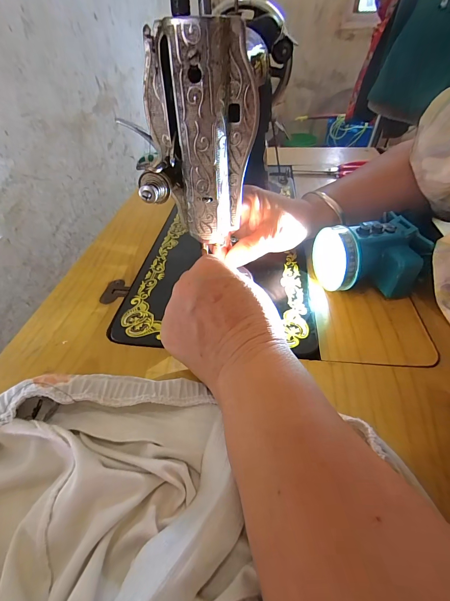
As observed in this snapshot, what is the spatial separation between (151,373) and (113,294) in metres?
0.106

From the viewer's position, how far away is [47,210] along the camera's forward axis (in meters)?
0.482

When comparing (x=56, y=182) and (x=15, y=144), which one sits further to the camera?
(x=56, y=182)

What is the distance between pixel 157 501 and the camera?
150mm

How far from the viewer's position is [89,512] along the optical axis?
14.1cm

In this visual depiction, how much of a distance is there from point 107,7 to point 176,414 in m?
0.883

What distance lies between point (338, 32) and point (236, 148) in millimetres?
2581

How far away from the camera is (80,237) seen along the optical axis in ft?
1.879

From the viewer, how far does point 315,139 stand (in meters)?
2.440

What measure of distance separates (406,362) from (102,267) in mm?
300

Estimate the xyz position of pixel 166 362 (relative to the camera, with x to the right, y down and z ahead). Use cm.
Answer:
(-4.6, 4.8, 22.3)

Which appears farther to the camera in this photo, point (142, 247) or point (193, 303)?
point (142, 247)

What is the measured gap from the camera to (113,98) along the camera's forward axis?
0.686 meters

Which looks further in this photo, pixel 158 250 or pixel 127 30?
pixel 127 30

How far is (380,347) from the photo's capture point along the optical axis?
0.230 metres

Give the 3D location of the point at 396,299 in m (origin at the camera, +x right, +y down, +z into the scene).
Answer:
(0.159, -0.001, 0.265)

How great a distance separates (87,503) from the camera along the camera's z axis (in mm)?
142

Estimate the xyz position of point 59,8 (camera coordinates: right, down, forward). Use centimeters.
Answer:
(-27.7, -48.8, 48.0)

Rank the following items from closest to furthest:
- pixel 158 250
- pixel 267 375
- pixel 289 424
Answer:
pixel 289 424, pixel 267 375, pixel 158 250

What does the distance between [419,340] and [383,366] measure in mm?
44

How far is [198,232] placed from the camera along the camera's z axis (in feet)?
0.771

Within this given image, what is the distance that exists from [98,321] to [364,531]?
0.236 metres

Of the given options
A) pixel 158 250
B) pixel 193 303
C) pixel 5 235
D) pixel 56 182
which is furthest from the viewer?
pixel 56 182
